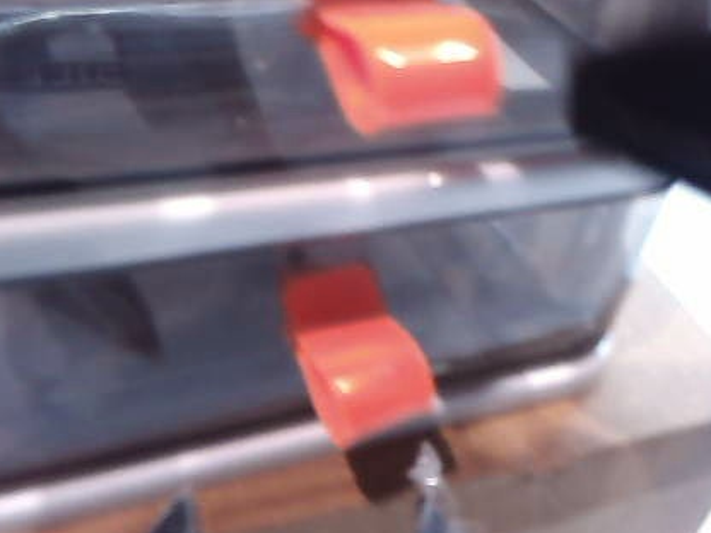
| the point at column 257, row 231 z-depth (centimetres) | 10 |
| estimated depth of the point at column 310, row 163 (centimetres) | 10 |
| farther item, the point at column 605, row 378 vs the point at column 539, row 86 | point at column 605, row 378 |
| sensor-to-point at column 170, row 134 distance (centimetres) | 10 |
| distance camera to the point at column 346, row 390 (centimetres) | 10 |
| true distance the point at column 310, row 163 to the point at column 346, row 390 (centimetres) | 3 |
| the point at column 72, row 390 depth value (centimetres) | 11 |
